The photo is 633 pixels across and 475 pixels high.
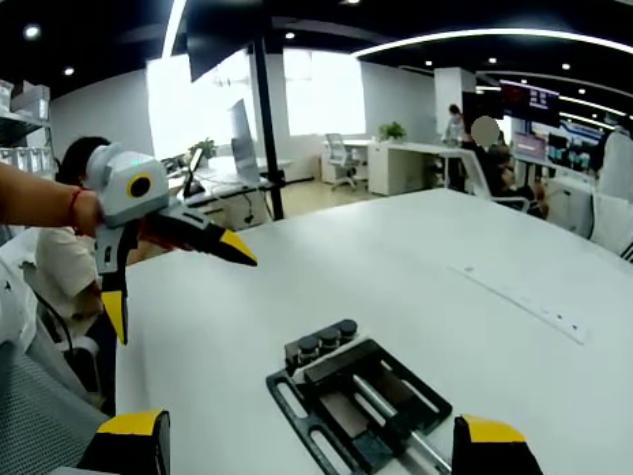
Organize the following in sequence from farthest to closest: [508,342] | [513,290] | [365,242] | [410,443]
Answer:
[365,242] > [513,290] > [508,342] > [410,443]

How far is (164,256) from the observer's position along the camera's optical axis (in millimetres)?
642

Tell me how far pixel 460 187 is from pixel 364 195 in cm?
132.1

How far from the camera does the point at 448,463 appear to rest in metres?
0.148

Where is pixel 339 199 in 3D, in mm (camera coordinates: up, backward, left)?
(496, -3728, -300)

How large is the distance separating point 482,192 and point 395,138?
7.521ft

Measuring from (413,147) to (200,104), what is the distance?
3.072 metres

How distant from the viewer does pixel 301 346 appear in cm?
25.7

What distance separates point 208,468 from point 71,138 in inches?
190.53

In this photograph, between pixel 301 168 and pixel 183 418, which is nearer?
pixel 183 418

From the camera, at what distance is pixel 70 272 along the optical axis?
58.7 centimetres

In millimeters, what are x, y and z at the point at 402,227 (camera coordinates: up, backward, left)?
(27, -709, -216)

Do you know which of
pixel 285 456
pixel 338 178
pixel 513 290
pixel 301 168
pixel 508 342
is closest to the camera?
pixel 285 456

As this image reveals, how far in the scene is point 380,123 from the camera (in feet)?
16.729

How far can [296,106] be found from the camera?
4.436m

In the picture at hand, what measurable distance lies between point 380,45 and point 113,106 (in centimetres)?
414.1

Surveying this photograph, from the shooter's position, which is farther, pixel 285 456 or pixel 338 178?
pixel 338 178

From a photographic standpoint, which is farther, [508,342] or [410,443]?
[508,342]

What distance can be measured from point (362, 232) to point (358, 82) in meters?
4.969

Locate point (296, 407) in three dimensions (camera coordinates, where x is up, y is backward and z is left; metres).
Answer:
(-0.168, -0.250, 0.019)

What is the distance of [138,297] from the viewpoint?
46.7 centimetres

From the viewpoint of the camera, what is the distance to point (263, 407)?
0.827 feet

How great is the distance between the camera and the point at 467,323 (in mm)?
354
